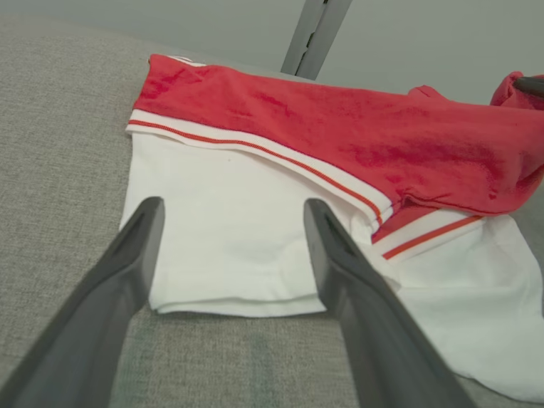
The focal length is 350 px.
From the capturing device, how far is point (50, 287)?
131 millimetres

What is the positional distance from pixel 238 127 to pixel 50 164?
0.111 meters

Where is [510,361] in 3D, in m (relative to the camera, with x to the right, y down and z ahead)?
(0.115, 0.076, 0.182)

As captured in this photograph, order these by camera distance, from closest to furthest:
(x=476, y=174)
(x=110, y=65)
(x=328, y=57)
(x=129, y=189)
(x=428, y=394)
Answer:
1. (x=428, y=394)
2. (x=129, y=189)
3. (x=476, y=174)
4. (x=110, y=65)
5. (x=328, y=57)

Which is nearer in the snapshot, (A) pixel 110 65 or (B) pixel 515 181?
(B) pixel 515 181

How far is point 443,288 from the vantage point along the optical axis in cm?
19.3

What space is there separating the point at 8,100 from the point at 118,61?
0.103 metres

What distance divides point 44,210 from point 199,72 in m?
0.142

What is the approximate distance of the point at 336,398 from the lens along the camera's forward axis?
0.482ft

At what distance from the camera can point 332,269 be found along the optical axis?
0.267 ft

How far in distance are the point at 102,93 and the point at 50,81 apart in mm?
37

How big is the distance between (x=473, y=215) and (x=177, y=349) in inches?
6.74

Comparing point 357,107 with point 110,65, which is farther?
point 110,65

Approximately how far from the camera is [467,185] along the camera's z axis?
205mm

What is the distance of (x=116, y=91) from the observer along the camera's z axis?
0.774 ft

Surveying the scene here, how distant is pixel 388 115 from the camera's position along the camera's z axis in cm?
21.5

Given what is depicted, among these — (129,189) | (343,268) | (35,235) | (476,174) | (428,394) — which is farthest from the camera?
(476,174)

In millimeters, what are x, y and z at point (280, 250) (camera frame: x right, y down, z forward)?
(4, 22, 169)

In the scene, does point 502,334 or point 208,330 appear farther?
point 502,334

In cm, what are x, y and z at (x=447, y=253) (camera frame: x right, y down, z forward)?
(9.4, 2.7, 20.0)

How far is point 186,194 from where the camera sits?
0.576 feet

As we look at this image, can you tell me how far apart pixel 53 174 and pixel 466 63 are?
0.790m

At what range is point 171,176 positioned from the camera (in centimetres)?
18.4
